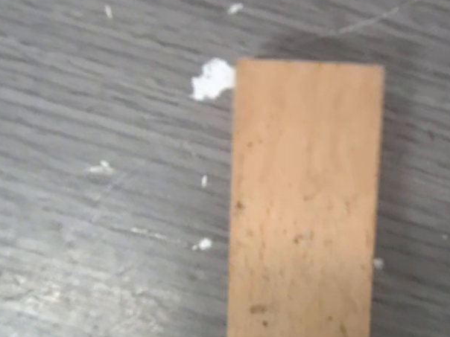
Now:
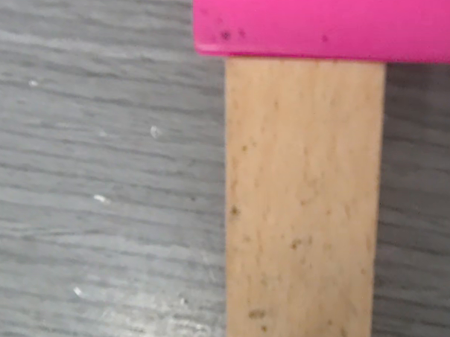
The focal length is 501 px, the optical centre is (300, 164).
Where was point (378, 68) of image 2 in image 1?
moved
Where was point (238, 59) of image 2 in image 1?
moved
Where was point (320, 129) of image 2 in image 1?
moved
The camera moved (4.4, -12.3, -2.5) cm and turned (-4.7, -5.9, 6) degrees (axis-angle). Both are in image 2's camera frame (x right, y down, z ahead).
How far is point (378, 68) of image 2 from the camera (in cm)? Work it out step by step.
In image 1: it moved, so can't triangulate
Estimated depth: about 7.3 cm
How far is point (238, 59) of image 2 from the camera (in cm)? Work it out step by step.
In image 1: it moved, so can't triangulate
Estimated depth: about 7.3 cm
